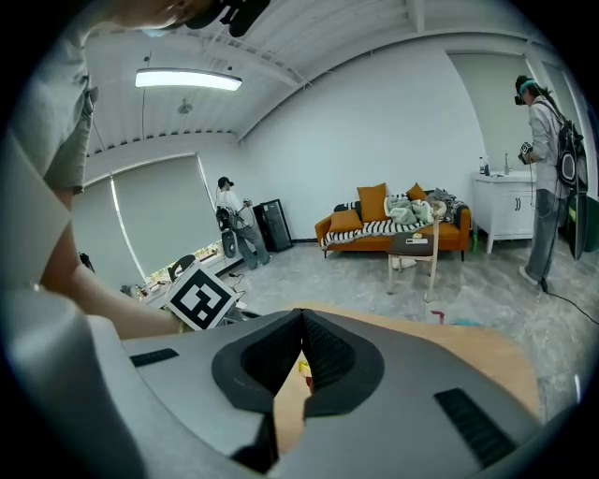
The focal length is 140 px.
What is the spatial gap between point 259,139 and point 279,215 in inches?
66.32

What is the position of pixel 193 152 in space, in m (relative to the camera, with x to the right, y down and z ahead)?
(-2.171, -1.775, 2.100)

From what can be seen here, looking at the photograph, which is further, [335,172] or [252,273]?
[252,273]

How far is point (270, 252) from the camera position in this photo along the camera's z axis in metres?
3.011

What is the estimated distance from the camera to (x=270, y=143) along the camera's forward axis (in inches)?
94.71

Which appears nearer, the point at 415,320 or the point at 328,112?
the point at 415,320

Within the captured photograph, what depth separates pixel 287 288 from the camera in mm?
1584

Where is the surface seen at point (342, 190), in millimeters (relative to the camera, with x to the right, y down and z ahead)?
(596, -780, 2041)

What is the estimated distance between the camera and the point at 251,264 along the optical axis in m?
2.361

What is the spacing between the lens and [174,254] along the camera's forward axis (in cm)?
203.1

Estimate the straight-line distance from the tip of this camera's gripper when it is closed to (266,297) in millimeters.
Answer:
1608

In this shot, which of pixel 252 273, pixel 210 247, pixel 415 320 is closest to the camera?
pixel 415 320

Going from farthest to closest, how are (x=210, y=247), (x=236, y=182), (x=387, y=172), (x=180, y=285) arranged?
(x=236, y=182) > (x=210, y=247) > (x=387, y=172) > (x=180, y=285)

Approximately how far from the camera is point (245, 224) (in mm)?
2130

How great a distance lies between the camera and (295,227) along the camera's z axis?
2889mm

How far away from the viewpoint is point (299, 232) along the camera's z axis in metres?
2.878

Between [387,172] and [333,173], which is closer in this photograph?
[387,172]

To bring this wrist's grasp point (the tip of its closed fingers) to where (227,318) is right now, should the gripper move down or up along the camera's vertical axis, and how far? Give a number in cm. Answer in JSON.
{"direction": "down", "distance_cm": 3.9}

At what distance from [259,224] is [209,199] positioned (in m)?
1.181

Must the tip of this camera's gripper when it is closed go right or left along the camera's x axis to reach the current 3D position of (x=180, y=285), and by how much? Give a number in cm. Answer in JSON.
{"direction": "left", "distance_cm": 12.8}

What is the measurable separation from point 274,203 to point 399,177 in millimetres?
2132

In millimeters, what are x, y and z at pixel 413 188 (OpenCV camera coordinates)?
(1304, -628, 1365)

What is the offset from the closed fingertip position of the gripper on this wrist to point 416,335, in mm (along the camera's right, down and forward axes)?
(362, 240, 212)

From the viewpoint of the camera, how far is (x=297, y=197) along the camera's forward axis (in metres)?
2.566

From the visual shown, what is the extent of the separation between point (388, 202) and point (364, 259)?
2.466ft

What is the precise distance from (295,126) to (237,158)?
1.588m

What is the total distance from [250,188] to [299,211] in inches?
58.87
